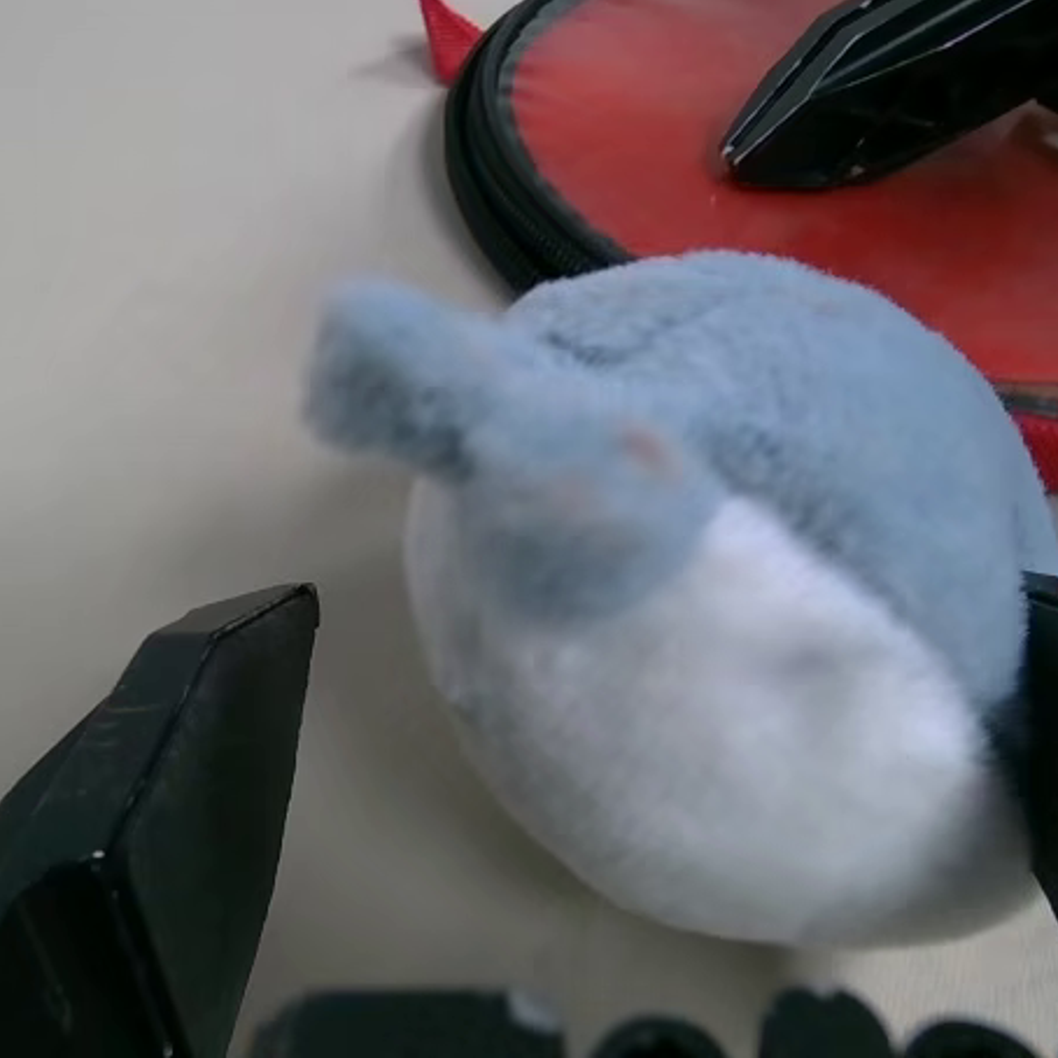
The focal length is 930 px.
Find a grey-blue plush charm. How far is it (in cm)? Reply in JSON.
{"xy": [721, 595], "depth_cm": 7.4}
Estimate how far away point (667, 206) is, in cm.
17.2
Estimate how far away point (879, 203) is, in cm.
17.8
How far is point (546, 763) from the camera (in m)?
0.077
